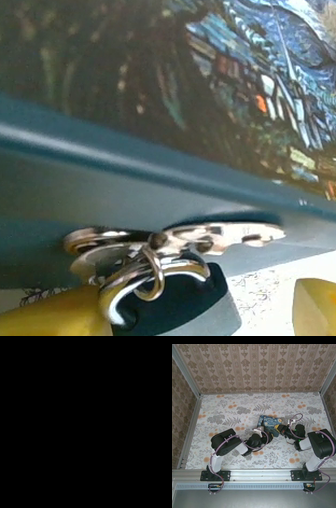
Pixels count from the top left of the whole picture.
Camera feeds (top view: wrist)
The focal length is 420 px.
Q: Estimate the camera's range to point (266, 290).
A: approximately 17.8 cm
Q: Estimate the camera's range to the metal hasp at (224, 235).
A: approximately 6.5 cm
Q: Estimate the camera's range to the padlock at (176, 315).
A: approximately 8.0 cm
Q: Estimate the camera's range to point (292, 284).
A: approximately 19.6 cm
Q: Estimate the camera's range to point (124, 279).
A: approximately 7.3 cm
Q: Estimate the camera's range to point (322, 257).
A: approximately 23.1 cm
